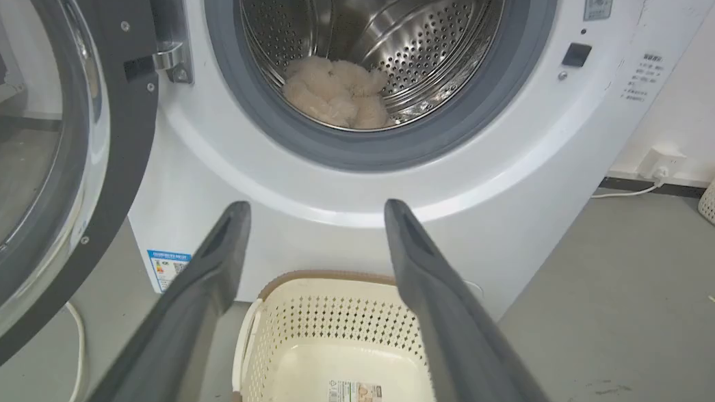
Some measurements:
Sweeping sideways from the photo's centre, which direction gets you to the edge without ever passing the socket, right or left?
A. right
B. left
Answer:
B
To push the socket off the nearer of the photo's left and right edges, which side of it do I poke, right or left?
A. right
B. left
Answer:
B
